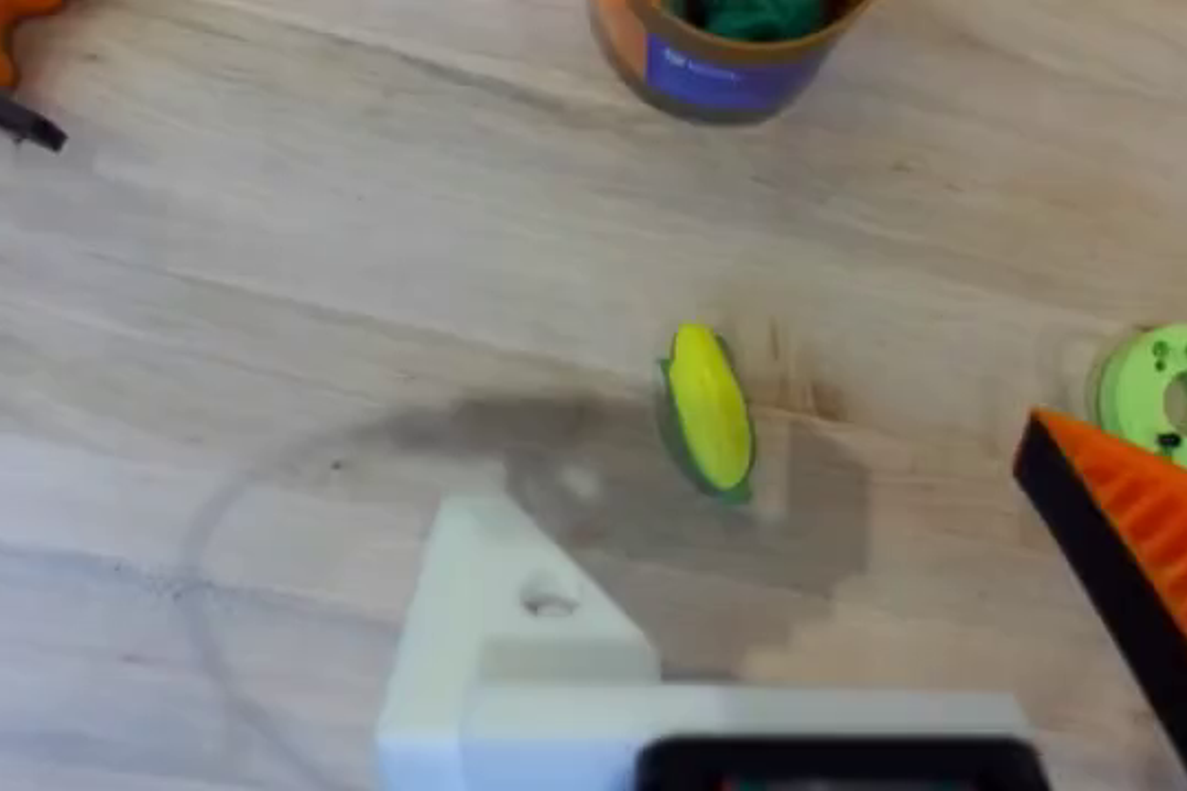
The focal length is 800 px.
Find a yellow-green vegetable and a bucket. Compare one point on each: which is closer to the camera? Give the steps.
Yellow-green vegetable: at (708, 410), depth ~ 39.1 cm
Bucket: at (714, 42), depth ~ 33.8 cm
Compare the depths: 33.8 < 39.1
Closer to the camera: bucket
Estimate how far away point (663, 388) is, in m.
0.42
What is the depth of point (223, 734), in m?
0.38
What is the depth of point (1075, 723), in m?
0.43
